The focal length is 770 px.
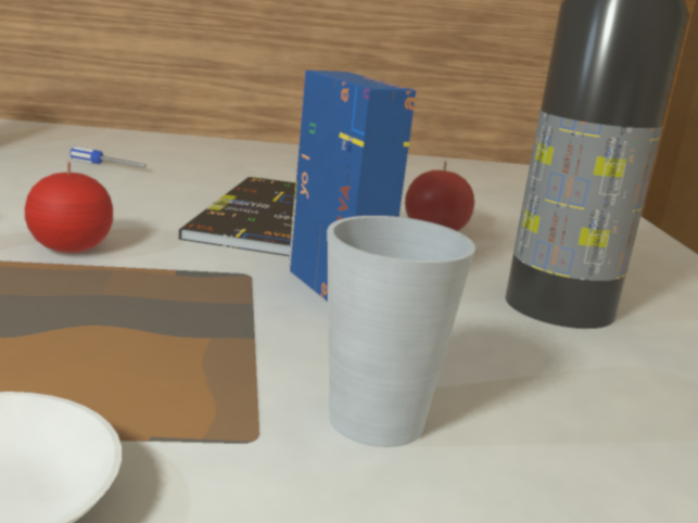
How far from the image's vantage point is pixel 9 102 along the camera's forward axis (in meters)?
1.127

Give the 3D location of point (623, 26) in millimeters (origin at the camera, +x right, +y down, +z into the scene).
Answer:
(184, -158, 527)

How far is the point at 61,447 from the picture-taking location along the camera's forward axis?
1.185ft

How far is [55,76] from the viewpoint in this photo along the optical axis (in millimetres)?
1119

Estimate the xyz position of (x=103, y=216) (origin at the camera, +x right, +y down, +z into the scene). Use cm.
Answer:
(-20.0, -3.7, 61.9)

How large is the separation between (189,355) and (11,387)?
108 millimetres

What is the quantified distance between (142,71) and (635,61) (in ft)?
2.581

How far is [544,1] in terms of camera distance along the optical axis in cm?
112.9

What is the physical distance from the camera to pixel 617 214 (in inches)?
22.46

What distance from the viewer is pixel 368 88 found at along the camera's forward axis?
1.705 feet

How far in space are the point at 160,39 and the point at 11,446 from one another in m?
0.862

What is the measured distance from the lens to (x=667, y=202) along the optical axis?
277.3cm

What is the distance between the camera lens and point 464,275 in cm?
38.7

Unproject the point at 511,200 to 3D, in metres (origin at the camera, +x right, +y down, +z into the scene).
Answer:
(0.204, -0.077, 0.975)

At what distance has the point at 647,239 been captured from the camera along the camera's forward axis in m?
0.866
